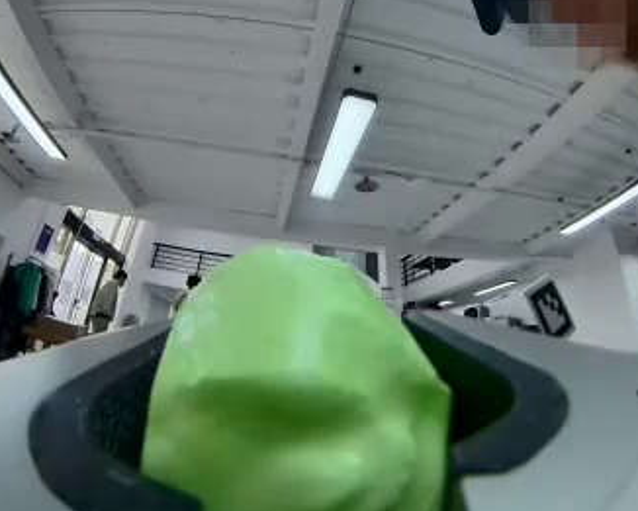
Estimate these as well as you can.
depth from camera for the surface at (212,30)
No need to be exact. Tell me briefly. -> Somewhere near 4 ft.
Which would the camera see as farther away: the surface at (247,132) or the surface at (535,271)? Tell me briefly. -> The surface at (535,271), I'd say.
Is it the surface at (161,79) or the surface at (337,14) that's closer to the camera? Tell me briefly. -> The closer one is the surface at (337,14).
